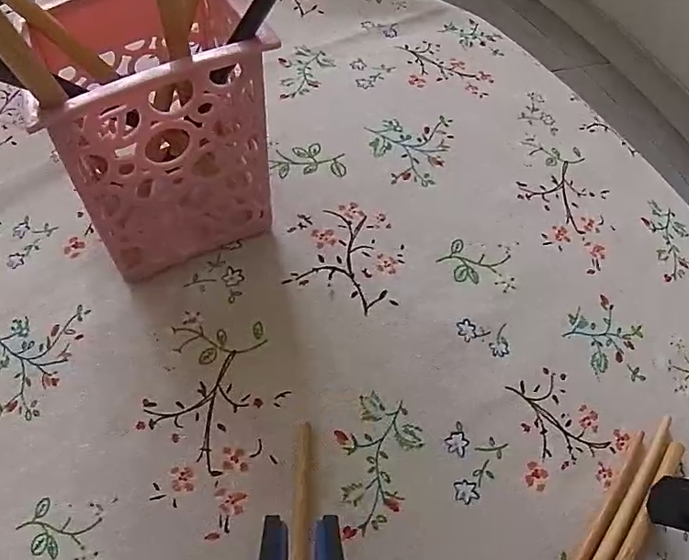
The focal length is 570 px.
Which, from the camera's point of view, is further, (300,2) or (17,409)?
(300,2)

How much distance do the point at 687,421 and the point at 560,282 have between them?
8.8cm

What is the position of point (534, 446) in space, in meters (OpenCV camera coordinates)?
(0.075, 0.062, 0.206)

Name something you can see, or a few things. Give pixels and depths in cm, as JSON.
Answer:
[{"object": "pink perforated holder", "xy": [173, 161], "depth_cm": 18.6}, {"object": "round table", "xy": [626, 181], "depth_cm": 29.2}, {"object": "wooden chopstick", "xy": [299, 474], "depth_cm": 19.2}]

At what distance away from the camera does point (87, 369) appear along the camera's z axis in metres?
0.206

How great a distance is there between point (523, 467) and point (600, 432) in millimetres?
41

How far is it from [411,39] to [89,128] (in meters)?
0.241

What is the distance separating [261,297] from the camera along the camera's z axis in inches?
9.01

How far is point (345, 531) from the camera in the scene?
0.183m

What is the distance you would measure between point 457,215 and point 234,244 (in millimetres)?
102

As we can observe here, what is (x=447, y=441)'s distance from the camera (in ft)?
0.668

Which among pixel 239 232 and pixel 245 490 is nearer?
pixel 245 490

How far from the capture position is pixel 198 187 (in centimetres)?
20.4

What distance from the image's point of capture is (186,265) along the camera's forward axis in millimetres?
234

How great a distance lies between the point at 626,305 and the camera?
0.809 ft

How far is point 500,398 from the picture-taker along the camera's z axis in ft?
0.705

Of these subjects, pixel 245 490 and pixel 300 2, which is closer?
pixel 245 490

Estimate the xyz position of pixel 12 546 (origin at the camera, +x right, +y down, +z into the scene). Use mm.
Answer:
(-123, 93, 166)
